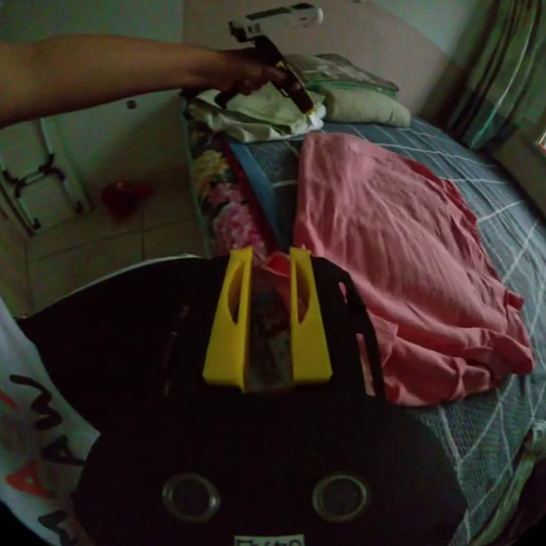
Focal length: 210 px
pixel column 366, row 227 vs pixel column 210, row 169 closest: pixel column 366, row 227
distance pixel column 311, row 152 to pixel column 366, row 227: 21cm
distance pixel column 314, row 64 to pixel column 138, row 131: 86cm
